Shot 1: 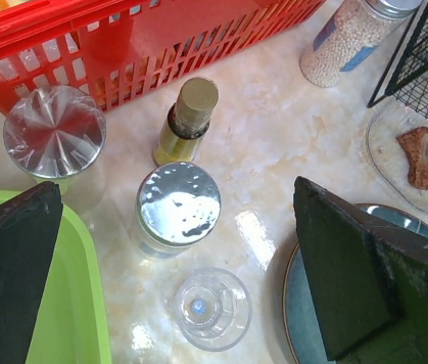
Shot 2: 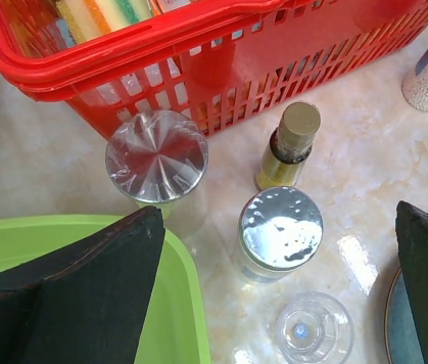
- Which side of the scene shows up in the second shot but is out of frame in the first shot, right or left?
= left
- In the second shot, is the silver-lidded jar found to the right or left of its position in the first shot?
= right
